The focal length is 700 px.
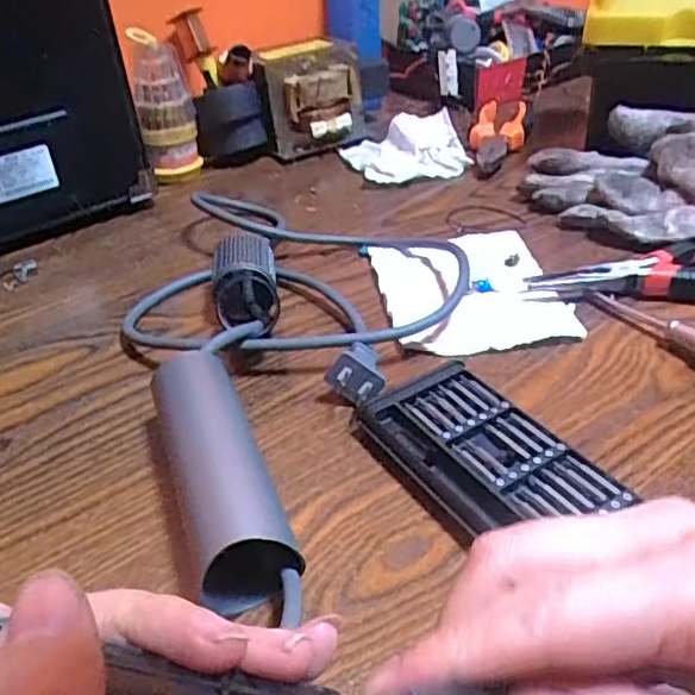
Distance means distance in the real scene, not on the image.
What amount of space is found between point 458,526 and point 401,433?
0.055 m

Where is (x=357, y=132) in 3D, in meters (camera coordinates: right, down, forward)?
(0.009, -0.192, 0.628)

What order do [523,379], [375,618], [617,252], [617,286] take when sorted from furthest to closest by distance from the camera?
[617,252]
[617,286]
[523,379]
[375,618]

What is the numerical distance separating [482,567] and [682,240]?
1.164ft

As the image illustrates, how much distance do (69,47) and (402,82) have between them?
335mm

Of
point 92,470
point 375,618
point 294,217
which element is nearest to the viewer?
point 375,618

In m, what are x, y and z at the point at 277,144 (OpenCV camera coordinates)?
(-0.061, -0.178, 0.616)

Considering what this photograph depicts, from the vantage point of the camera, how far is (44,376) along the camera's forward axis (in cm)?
39.3

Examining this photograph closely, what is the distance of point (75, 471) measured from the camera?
0.332 metres

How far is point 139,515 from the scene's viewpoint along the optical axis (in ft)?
1.014

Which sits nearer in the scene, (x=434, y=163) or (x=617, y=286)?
(x=617, y=286)

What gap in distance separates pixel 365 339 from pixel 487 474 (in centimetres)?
10.6

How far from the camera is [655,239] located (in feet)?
1.484

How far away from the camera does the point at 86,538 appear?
0.300 metres

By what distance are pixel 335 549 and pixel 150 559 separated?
0.076 metres

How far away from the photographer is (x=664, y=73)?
49.9cm

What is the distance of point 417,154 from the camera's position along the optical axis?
59.5cm

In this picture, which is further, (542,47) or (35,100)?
(542,47)

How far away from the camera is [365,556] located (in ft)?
0.933

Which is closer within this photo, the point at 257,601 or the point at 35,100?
the point at 257,601

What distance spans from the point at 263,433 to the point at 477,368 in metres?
0.119

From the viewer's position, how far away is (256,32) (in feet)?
3.804

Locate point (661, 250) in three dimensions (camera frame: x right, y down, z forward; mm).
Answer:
(195, -60, 436)
